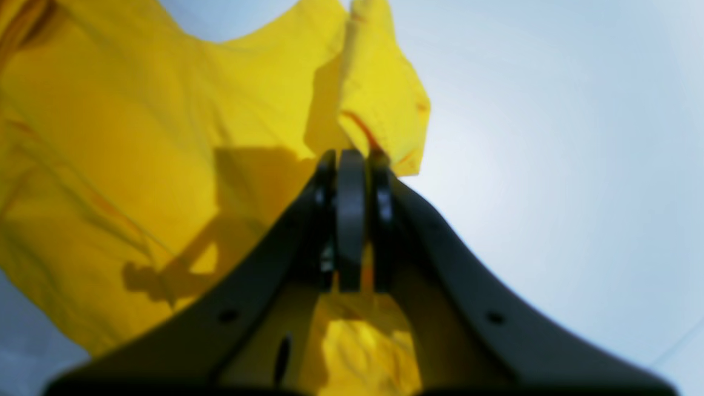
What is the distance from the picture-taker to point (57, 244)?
0.647ft

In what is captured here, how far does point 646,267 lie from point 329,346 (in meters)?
0.212

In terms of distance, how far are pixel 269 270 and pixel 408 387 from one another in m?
0.179

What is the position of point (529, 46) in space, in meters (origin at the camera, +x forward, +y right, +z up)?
(0.199, 0.109, 0.093)

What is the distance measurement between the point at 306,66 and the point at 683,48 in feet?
0.779

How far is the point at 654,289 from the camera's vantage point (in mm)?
211

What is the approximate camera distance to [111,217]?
0.196m

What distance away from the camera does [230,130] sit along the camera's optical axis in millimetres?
195

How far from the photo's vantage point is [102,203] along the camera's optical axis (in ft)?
0.641

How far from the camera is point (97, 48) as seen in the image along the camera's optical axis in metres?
0.188

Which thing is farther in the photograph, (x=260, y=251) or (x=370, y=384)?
(x=370, y=384)

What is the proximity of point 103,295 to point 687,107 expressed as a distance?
38.1cm

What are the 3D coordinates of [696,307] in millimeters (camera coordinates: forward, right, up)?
(212, 231, -74)

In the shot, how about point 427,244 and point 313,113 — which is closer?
point 427,244

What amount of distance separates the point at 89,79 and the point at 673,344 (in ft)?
1.312

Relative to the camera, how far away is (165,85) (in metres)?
0.192

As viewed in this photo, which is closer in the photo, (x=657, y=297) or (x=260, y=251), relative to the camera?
(x=260, y=251)

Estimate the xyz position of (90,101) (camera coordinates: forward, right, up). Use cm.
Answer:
(18.9, -14.7, 5.4)

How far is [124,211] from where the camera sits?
7.70 inches

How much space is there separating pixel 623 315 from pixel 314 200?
0.237 m

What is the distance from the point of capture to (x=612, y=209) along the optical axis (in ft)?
0.679
